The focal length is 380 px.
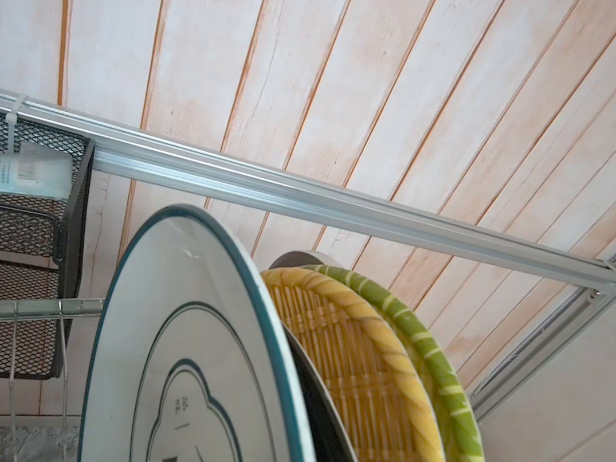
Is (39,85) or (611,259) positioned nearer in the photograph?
(39,85)

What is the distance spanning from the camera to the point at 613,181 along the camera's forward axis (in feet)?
1.780

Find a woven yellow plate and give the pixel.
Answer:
(374, 402)

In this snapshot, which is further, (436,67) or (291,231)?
(291,231)

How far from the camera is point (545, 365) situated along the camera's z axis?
27.67 inches

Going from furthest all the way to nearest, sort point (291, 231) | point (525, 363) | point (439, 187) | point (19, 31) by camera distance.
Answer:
point (525, 363) → point (439, 187) → point (291, 231) → point (19, 31)

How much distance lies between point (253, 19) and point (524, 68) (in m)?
0.274

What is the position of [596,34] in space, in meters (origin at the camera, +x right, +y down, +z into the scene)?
(0.276, -0.175, 0.419)

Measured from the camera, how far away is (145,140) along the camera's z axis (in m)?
0.320

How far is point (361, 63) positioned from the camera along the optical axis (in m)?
0.367

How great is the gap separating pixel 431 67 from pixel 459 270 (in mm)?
279

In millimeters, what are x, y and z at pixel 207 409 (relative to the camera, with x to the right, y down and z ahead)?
(-32, 53, 116)

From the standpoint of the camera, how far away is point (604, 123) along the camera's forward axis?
0.484m

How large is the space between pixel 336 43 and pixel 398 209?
0.577 ft

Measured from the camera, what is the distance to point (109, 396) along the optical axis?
16.5 cm

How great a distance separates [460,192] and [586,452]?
18.61 inches

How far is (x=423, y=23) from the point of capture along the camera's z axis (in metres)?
0.365

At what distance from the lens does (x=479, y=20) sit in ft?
1.245
